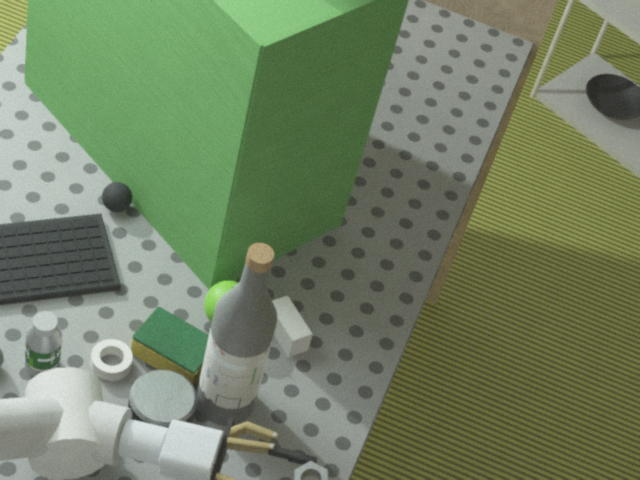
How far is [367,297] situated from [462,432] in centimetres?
85.0

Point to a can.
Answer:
(162,398)

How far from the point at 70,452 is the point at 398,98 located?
88.4 cm

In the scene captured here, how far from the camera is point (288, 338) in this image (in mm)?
1883

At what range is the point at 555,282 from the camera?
3.063 meters

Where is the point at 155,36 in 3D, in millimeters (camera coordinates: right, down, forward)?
(-206, -255, 1785)

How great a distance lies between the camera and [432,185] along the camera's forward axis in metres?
2.160

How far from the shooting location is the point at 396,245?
2067 millimetres

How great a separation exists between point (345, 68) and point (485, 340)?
1267 mm

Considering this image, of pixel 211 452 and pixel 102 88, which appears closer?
pixel 211 452

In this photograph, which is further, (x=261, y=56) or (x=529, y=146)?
(x=529, y=146)

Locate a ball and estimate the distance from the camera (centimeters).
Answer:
(117, 197), 197.9 centimeters

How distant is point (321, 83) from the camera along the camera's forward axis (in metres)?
1.754

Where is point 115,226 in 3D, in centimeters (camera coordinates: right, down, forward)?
(-28.6, -1.9, 199.3)

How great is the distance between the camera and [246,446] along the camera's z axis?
65.81 inches

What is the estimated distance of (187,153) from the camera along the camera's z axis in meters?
1.843

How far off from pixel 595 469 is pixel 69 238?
1.283 m

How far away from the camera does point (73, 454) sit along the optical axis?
1.654 m
